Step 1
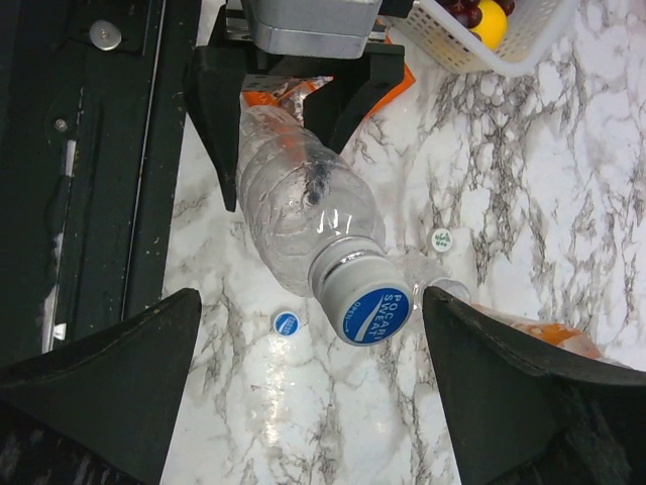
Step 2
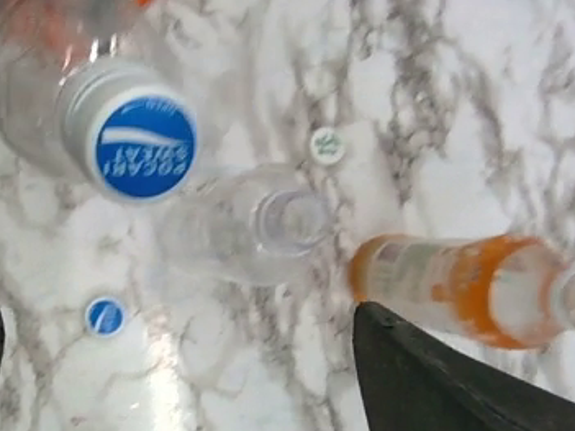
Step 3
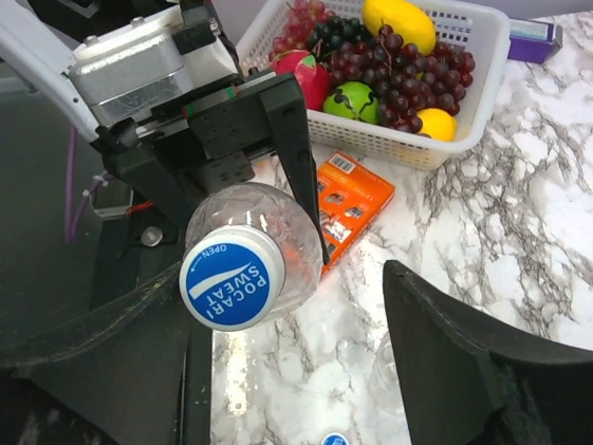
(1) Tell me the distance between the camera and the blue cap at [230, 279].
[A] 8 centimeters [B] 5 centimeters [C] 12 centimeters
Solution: C
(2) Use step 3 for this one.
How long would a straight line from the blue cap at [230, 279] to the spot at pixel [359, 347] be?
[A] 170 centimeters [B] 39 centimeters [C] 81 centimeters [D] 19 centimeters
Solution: B
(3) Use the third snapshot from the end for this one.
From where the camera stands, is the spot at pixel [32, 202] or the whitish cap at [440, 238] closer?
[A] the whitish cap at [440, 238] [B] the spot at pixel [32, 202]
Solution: B
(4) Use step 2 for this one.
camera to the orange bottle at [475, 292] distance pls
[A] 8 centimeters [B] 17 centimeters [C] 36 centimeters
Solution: C
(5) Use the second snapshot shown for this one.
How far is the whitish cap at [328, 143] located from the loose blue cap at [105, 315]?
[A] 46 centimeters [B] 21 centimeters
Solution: B
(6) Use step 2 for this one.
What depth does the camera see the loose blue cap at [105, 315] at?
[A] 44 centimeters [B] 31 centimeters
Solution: A
